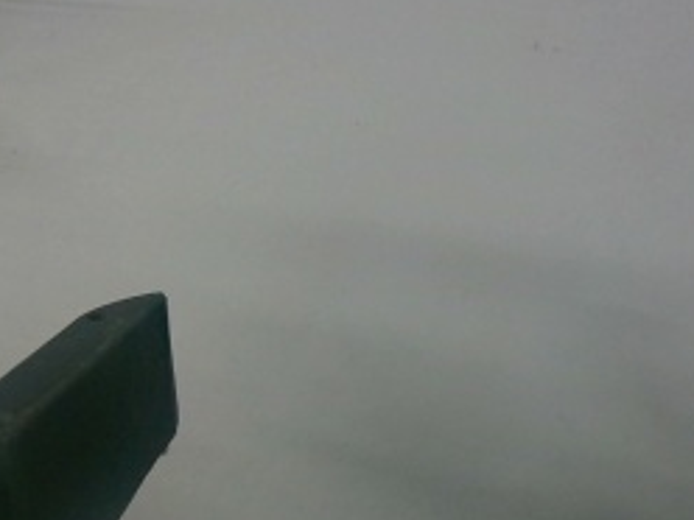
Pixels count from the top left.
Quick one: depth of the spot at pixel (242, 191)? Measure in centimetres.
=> 17.6
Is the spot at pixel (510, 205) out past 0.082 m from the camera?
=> Yes
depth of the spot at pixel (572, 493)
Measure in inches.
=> 4.6
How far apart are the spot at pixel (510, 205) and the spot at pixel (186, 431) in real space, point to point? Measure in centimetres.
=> 9.7
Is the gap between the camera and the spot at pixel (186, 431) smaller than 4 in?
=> No
